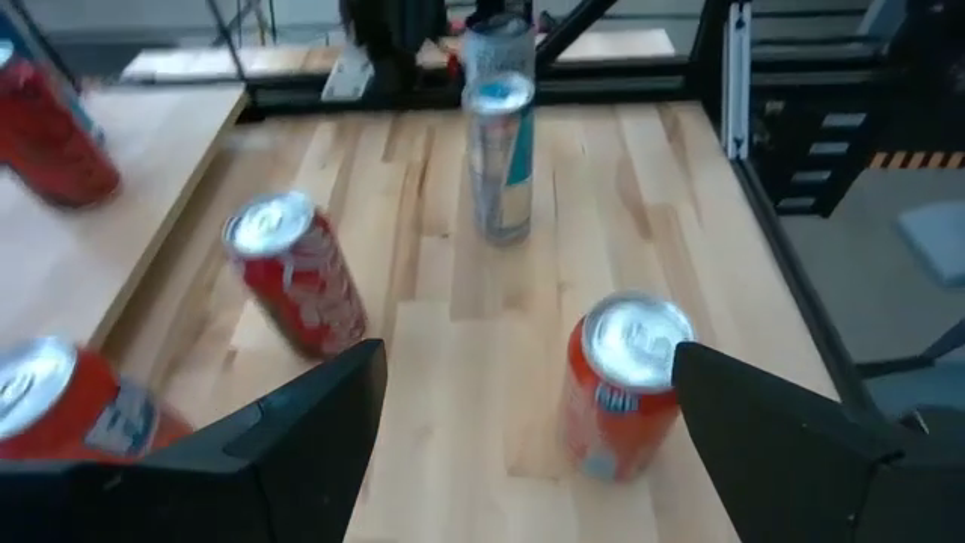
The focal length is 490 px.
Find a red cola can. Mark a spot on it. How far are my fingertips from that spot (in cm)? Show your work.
Where the fingertips would meet: at (532, 361), depth ~ 11.0 cm
Red cola can: at (279, 233), depth ~ 28.9 cm
Ahead = object depth - fingertip depth = 28.9 - 11.0 = 17.9 cm
Right of the fingertips ~ -13.3 cm
Down from the fingertips ~ -4.4 cm
Distance = sqrt(ahead**2 + right**2 + down**2) = sqrt(17.9**2 + (-13.3)**2 + (-4.4)**2) = 22.7 cm
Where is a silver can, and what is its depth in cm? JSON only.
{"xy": [498, 97], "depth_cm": 35.2}
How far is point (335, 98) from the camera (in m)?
0.57
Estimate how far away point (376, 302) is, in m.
0.41
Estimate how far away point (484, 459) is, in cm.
32.0
